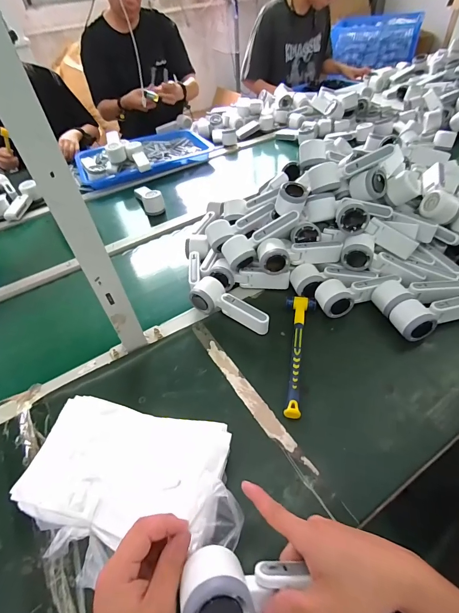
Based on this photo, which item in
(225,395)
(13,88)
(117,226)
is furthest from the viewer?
(117,226)

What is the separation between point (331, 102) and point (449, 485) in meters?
1.395

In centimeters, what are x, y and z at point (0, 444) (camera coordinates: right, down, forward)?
(-35.5, 21.4, 50.1)

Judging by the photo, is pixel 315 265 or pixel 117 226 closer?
pixel 315 265

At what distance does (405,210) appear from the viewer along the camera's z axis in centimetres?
69.2

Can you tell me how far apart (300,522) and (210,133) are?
4.447 feet

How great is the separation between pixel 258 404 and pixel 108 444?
0.222 m

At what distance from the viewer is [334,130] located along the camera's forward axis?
3.952 ft

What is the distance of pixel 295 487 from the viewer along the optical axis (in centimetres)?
42.9

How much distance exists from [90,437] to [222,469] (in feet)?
0.584

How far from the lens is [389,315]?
1.901 ft

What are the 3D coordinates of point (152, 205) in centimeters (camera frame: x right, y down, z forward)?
(-22.6, -29.4, 94.4)

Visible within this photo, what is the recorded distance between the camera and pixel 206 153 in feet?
3.773

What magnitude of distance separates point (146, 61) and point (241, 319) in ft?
4.798

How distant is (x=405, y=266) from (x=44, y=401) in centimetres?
69.9

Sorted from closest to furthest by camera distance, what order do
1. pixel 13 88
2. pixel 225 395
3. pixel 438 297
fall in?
pixel 13 88 → pixel 225 395 → pixel 438 297

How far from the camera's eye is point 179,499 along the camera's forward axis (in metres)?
0.375

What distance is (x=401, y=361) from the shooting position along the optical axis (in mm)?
555

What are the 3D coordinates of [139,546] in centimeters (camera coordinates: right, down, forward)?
(-7.8, 20.7, 28.0)

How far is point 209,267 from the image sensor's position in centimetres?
70.0

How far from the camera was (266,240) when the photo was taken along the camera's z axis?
0.639 meters

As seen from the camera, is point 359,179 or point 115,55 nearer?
point 359,179

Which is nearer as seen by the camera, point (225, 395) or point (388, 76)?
point (225, 395)
